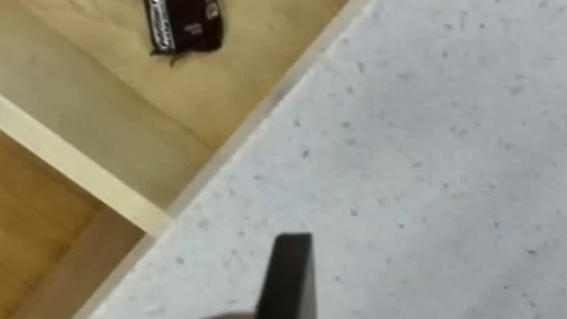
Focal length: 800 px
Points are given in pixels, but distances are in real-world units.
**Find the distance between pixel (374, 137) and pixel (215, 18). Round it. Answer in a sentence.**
Taking depth into account, pixel (374, 137) and pixel (215, 18) are 17 centimeters apart.

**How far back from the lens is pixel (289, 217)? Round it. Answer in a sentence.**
Pixel (289, 217) sits 27 centimeters from the camera.

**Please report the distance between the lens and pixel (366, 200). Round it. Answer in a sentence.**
From the lens, pixel (366, 200) is about 27 centimeters away.

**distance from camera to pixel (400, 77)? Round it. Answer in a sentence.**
Pixel (400, 77) is at a depth of 25 centimeters.

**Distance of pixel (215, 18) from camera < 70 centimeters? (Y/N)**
Y.

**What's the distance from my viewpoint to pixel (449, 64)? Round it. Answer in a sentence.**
From where the picture was taken, pixel (449, 64) is about 25 centimeters away.

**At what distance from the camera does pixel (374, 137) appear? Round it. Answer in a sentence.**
In camera coordinates, pixel (374, 137) has a depth of 26 centimeters.

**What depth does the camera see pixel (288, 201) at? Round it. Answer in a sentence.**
From where the picture was taken, pixel (288, 201) is about 27 centimeters away.

